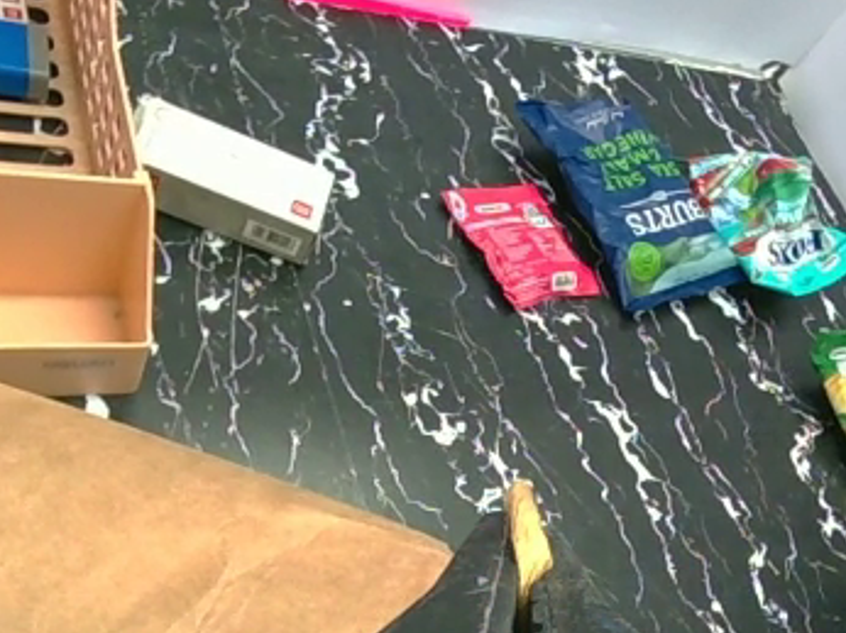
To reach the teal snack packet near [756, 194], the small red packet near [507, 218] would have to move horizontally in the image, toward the right.
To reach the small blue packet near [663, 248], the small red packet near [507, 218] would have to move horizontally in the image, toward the right.
